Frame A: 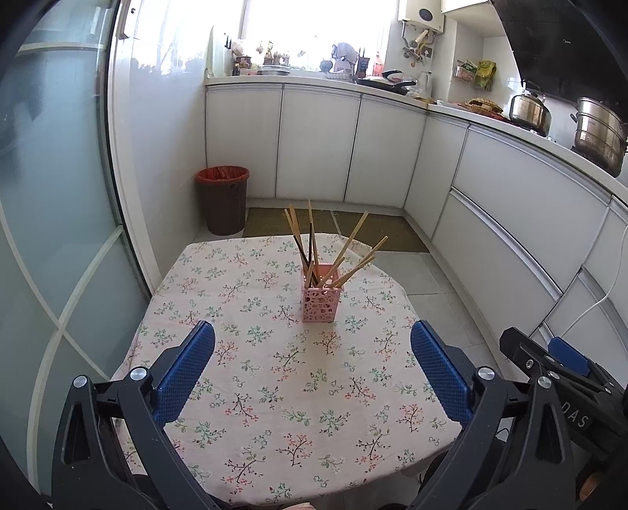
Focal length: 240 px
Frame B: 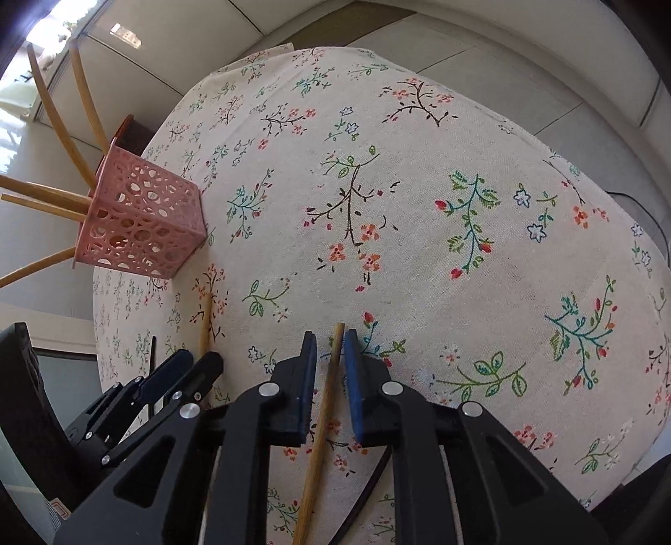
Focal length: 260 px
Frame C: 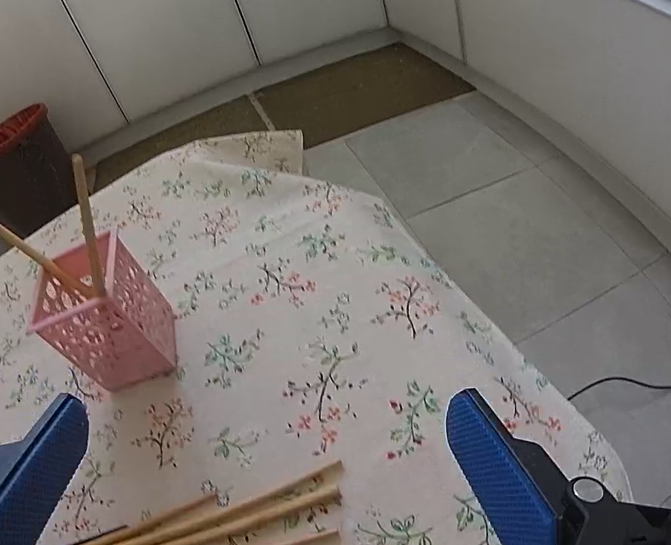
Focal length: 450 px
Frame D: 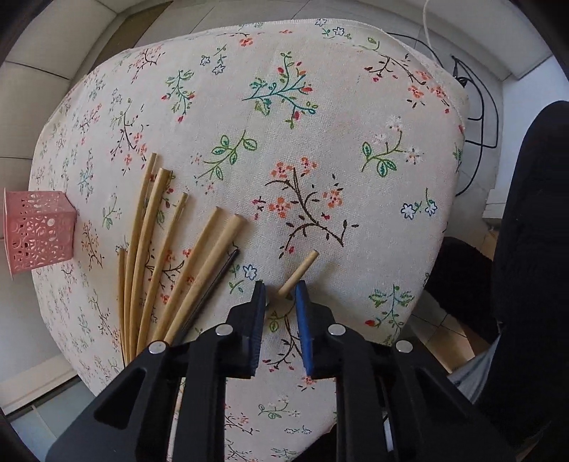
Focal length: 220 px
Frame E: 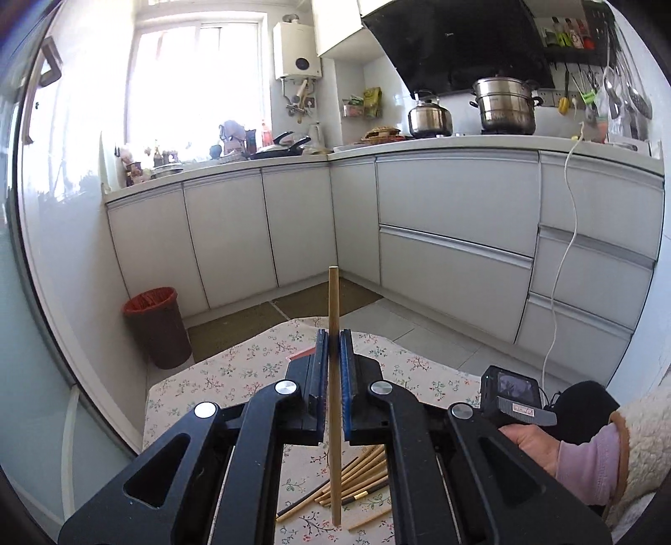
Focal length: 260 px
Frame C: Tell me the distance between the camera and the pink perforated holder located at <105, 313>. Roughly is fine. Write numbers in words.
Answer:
Twenty-seven centimetres.
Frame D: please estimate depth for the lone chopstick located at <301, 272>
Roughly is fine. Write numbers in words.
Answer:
Twelve centimetres.
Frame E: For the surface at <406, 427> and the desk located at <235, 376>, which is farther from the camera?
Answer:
The desk located at <235, 376>.
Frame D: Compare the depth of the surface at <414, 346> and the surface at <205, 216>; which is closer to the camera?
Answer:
The surface at <414, 346>.
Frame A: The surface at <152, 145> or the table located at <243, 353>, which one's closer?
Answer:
The table located at <243, 353>.
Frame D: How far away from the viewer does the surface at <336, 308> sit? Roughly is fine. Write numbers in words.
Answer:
Twelve centimetres.
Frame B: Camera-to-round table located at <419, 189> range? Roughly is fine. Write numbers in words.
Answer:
Twelve centimetres.
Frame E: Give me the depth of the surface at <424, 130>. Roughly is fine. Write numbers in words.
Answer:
One hundred four centimetres.
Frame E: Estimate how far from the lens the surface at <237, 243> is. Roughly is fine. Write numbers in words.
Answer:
One hundred twenty-two centimetres.
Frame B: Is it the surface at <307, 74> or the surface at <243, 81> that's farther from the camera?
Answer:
The surface at <243, 81>.
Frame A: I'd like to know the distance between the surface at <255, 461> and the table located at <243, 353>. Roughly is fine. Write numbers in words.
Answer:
Twenty centimetres.
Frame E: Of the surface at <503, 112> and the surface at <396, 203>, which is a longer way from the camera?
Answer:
The surface at <396, 203>.
